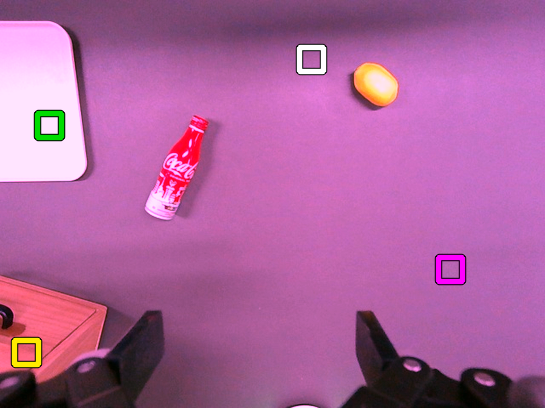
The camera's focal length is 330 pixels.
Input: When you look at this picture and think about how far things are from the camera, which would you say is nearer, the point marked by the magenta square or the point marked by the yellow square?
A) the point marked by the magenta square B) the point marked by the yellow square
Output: B
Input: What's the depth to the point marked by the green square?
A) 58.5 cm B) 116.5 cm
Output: A
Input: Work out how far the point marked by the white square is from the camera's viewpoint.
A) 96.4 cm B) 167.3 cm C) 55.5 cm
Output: C
